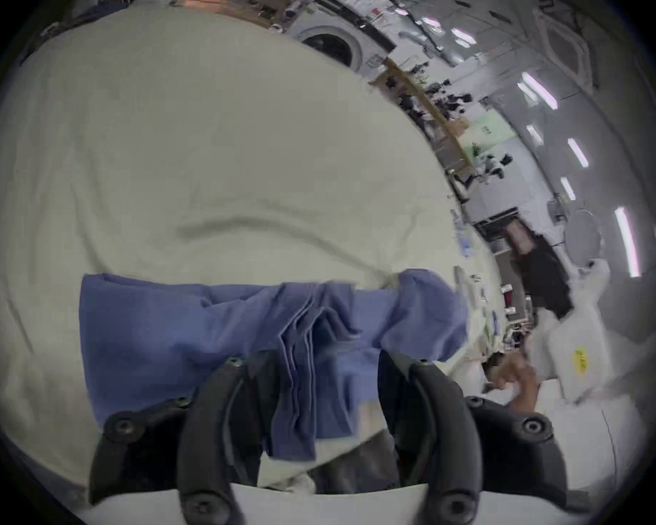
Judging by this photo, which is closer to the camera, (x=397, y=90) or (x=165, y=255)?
(x=165, y=255)

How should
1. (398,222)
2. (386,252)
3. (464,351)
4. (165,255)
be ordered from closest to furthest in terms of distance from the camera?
(165,255)
(386,252)
(398,222)
(464,351)

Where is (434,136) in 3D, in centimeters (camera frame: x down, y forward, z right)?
(-269.6, 346.6, 230.5)

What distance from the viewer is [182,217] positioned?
0.134 meters

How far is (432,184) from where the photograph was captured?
636 millimetres

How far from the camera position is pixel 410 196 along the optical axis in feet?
1.453

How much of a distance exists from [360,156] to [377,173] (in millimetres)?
49

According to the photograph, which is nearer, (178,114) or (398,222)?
(178,114)

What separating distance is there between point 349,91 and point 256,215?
56.3 centimetres

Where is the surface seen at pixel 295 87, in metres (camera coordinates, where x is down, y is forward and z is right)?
(-0.340, 0.297, -0.062)

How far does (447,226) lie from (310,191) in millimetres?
556

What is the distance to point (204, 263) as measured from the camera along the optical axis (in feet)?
0.454

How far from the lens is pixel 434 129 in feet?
11.006

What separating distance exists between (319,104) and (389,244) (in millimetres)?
307

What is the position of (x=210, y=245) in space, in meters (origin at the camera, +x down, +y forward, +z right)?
(-0.014, 0.145, -0.093)

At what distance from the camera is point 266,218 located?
0.607 ft

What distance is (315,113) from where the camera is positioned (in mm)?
302

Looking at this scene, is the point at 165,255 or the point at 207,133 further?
the point at 207,133

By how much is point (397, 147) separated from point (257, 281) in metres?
0.560

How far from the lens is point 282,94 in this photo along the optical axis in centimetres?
26.4

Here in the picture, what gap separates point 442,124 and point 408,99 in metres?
3.815

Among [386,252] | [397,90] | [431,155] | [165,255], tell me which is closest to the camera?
[165,255]

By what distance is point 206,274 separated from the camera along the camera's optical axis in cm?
13.7
